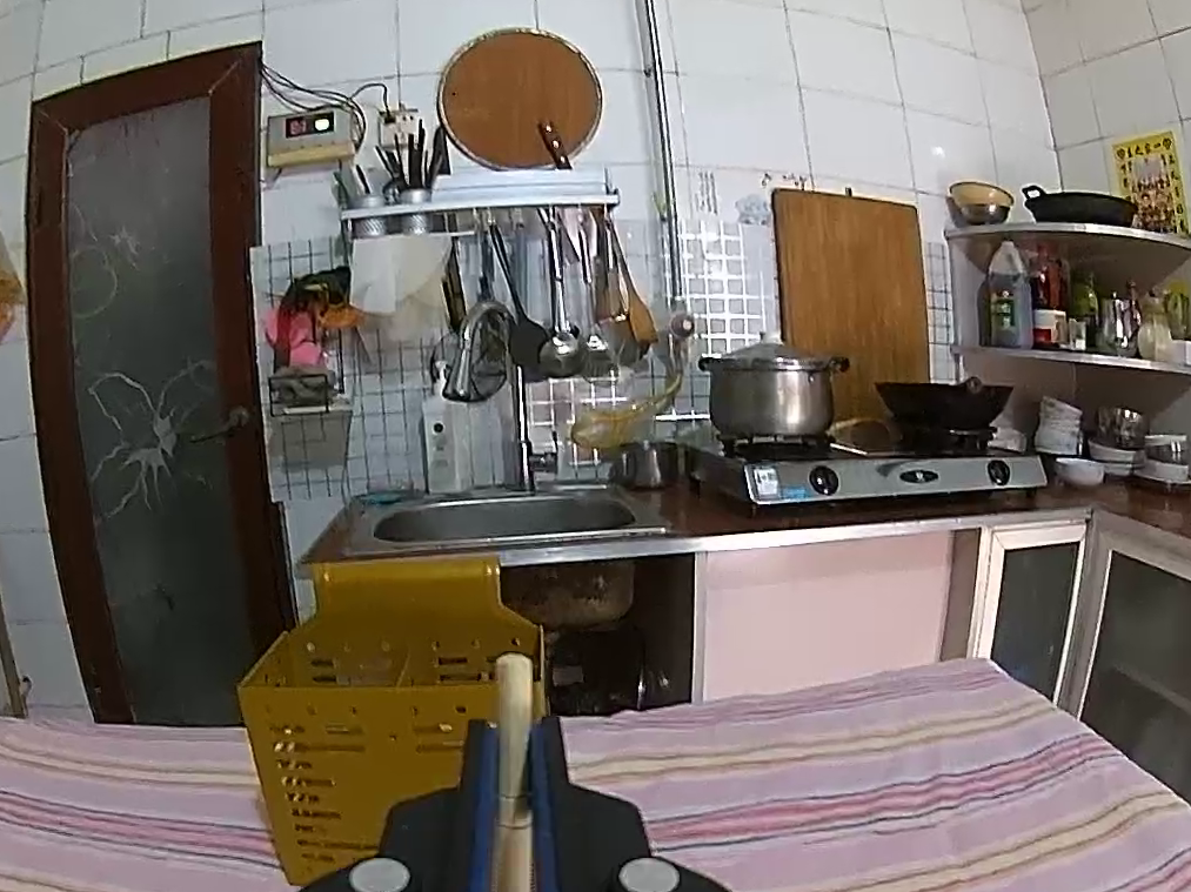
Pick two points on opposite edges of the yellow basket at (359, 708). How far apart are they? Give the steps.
True size ≈ 16.9 cm
Edge pixels: (259, 778), (497, 583)
Size in the image = √((497 - 259)² + (778 - 583)²) = 308 px
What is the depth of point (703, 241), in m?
1.53
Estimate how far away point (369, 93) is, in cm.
140.7
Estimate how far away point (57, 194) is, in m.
1.41
